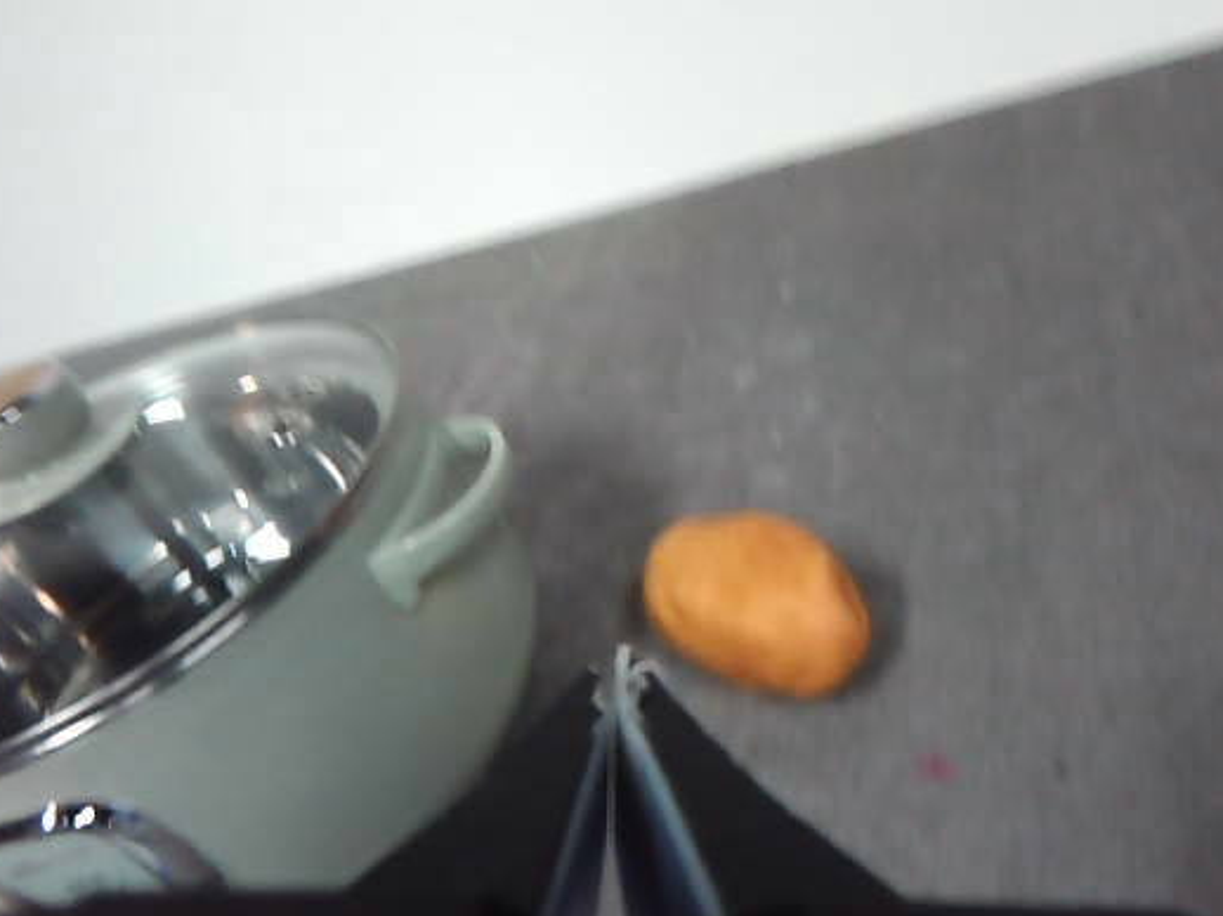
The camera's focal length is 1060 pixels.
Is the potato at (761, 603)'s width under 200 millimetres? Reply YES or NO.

YES

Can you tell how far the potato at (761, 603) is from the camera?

roughly 14.1 inches

